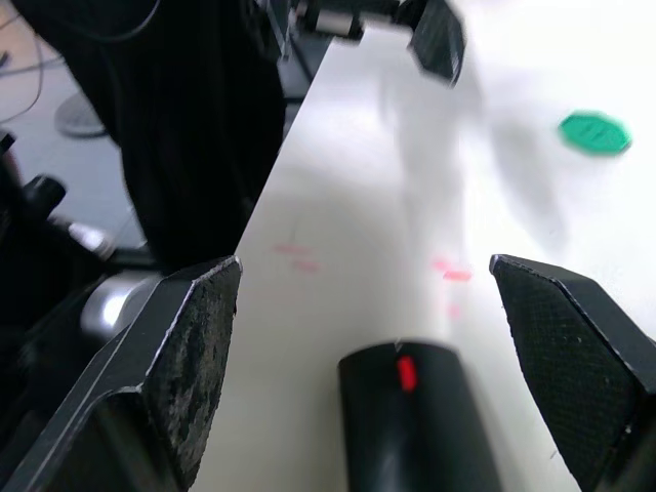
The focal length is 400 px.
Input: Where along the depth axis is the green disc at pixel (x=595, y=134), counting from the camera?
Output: The depth is 275 mm.
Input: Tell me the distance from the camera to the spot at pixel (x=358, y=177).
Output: Roughly 271 mm from the viewpoint.
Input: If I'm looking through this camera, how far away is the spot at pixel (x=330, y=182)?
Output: Somewhere near 269 mm.
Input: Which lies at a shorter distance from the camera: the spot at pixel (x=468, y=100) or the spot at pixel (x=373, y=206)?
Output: The spot at pixel (x=373, y=206) sits closer.
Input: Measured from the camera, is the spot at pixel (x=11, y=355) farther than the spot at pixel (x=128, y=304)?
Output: no
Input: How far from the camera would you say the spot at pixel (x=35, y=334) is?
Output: I'd estimate 313 mm.
